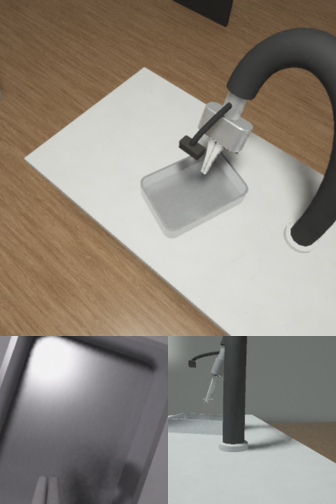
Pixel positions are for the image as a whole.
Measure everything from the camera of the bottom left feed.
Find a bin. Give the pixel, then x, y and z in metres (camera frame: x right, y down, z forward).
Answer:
(69, 430), at (-0.021, 0.013, 0.256)

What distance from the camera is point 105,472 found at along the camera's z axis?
265 millimetres

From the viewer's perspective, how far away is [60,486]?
0.859 ft

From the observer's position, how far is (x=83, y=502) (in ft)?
0.872

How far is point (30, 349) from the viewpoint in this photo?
24.3 cm

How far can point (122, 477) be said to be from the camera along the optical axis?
0.259 meters
